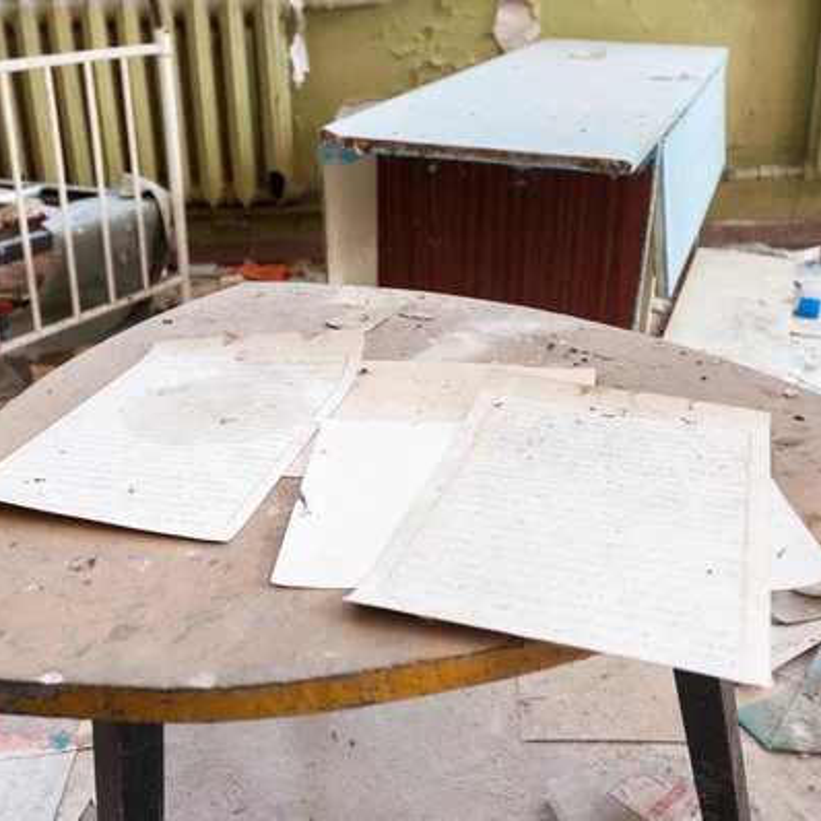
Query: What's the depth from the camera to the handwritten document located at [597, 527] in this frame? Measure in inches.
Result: 29.8in
